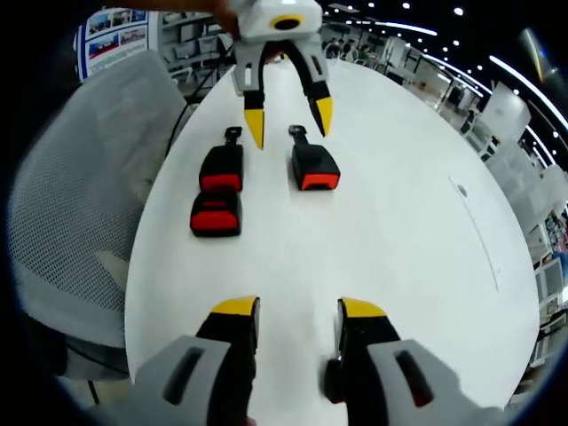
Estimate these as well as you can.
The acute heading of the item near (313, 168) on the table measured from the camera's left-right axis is 81 deg.
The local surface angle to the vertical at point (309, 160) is 85 deg.
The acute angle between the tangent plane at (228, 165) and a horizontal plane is 6 deg.
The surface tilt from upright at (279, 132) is 90 deg.
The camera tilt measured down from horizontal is 55 deg.
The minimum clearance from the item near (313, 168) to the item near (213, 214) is 6.9 centimetres.
